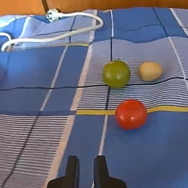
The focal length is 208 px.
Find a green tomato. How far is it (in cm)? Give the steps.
Position in the image: (116, 73)
Edge pixels: (116, 59), (116, 88)
Size in the image = 88 − 59 = 29 px
Physical size ≈ 3.4 cm
Depth = focal length × physical size / size in the image = 208 × 3.4 / 29 = 24.4 cm
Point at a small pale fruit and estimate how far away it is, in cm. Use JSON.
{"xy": [150, 70], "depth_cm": 23.3}
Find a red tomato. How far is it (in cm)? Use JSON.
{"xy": [131, 114], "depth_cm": 18.5}
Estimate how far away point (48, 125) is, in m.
0.221
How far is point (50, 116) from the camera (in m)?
0.230
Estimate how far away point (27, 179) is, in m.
0.171
